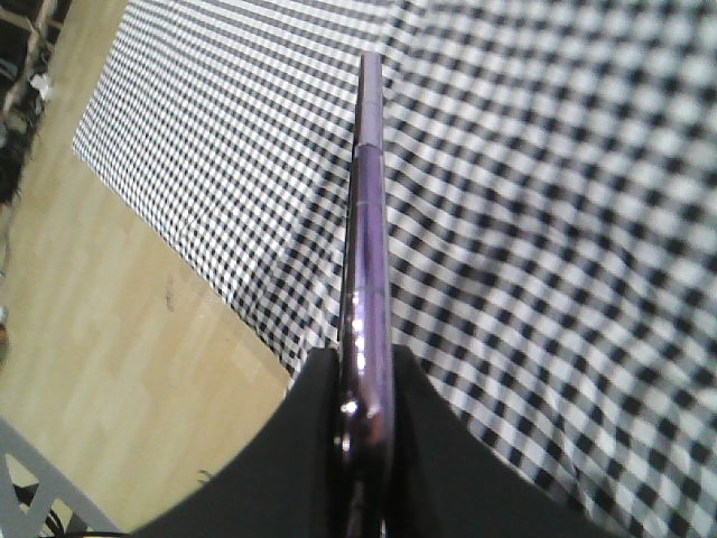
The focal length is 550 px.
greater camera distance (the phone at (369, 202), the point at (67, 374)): point at (67, 374)
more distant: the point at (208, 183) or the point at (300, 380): point at (208, 183)
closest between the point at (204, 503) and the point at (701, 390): point at (204, 503)
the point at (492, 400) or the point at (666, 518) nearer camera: point at (666, 518)
